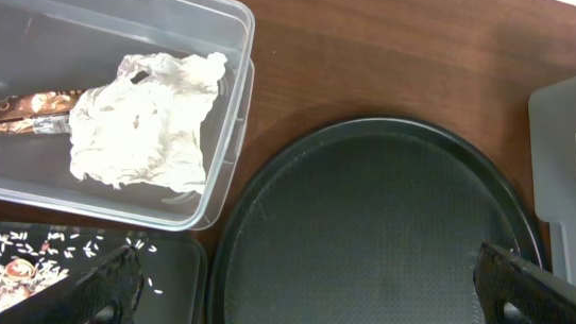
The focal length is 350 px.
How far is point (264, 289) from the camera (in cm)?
33.1
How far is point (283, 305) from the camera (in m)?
0.33
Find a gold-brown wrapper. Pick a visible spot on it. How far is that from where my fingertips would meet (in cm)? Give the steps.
Where the fingertips would meet: pixel (308, 264), depth: about 9.5 cm
Gold-brown wrapper: pixel (26, 114), depth: about 29.5 cm
Ahead = object depth - fingertip depth = 29.5 - 9.5 = 20.0 cm
Right of the fingertips: about -24.6 cm
Down from the fingertips: about -5.8 cm
Straight-line distance = sqrt(ahead^2 + right^2 + down^2) = sqrt(20.0^2 + (-24.6)^2 + (-5.8)^2) = 32.2 cm
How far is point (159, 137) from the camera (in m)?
0.30
